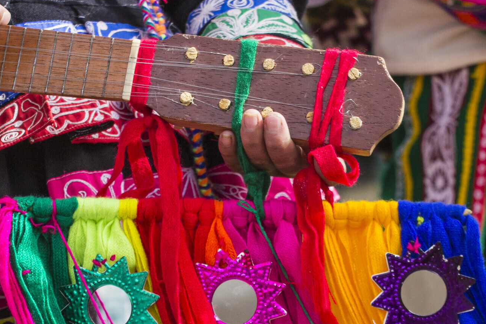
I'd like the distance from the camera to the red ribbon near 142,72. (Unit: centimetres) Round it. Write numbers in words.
eighty-two centimetres
